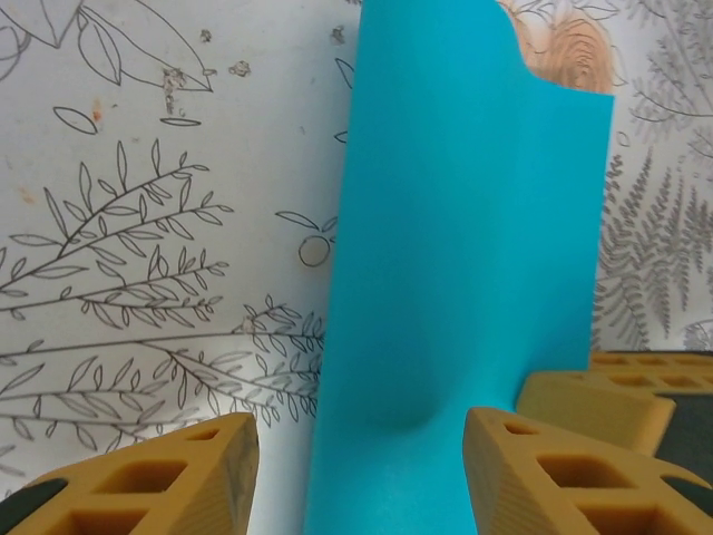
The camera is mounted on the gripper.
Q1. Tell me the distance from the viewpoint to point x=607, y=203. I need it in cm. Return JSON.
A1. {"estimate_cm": 17}

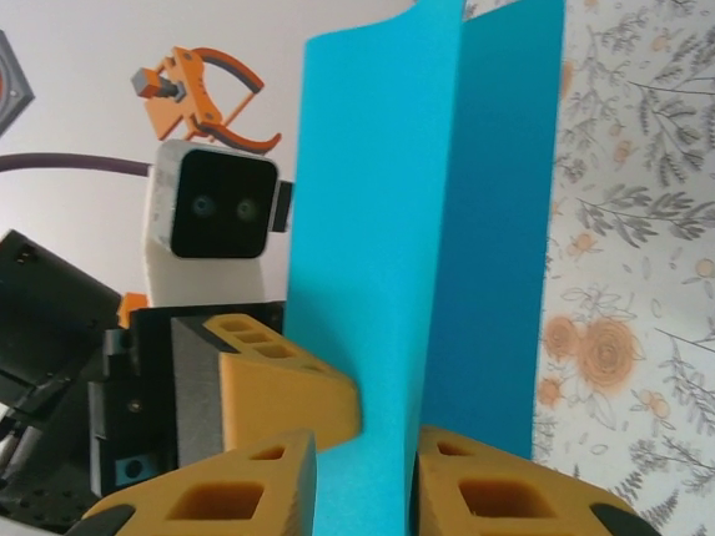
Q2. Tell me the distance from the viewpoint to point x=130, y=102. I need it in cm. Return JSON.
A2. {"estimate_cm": 57}

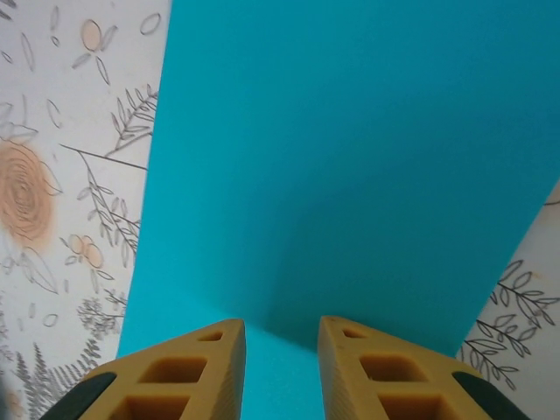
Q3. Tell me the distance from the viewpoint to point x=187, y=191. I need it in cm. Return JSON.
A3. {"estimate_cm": 10}

